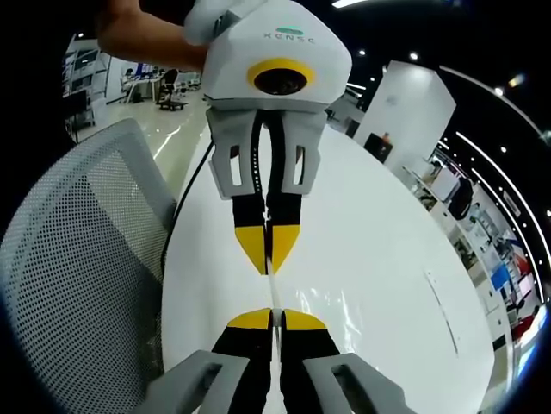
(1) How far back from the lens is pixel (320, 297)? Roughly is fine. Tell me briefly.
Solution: Maybe 24 cm.
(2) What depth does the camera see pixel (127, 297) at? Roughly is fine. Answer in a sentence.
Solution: Pixel (127, 297) sits about 15 cm away.
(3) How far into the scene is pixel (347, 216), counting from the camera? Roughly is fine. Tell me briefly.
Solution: Around 42 cm.
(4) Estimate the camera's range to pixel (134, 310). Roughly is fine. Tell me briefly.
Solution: Roughly 15 cm from the viewpoint.
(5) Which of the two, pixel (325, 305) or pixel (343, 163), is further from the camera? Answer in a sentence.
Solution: Pixel (343, 163) is more distant.
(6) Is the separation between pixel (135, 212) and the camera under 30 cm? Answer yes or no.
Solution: yes
